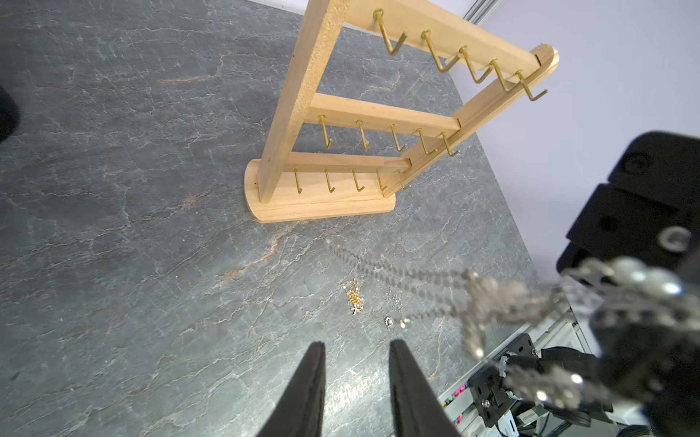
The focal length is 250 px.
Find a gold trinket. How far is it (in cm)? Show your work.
Pixel: (354, 295)
Opposite edges: (348, 281), (361, 311)
Size in pixels = √((361 − 348)² + (311 − 281)²) = 33 px
True size ≈ 4.6 cm
Depth = focal length × true size / size in pixels = 250 × 4.6 / 33 = 34.8 cm
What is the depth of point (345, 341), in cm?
33.9
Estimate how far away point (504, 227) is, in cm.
60.6
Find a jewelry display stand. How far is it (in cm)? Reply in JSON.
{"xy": [382, 113], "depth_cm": 24.5}
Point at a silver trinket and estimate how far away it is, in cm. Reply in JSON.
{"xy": [393, 314], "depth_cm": 38.6}
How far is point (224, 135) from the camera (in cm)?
35.3
